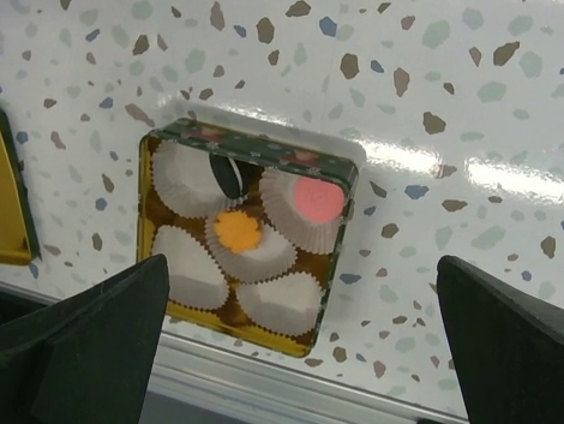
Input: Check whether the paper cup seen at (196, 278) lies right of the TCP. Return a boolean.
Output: False
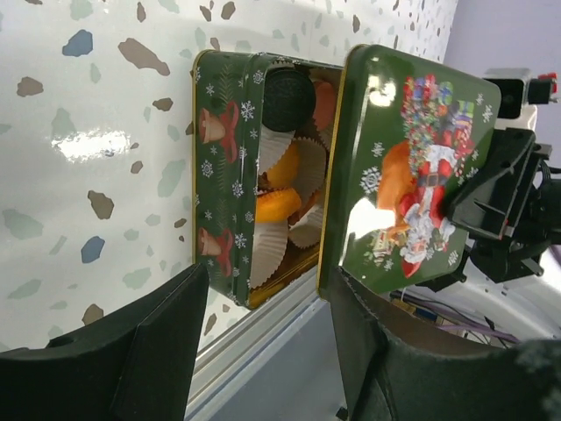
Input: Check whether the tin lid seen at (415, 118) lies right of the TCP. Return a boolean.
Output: True
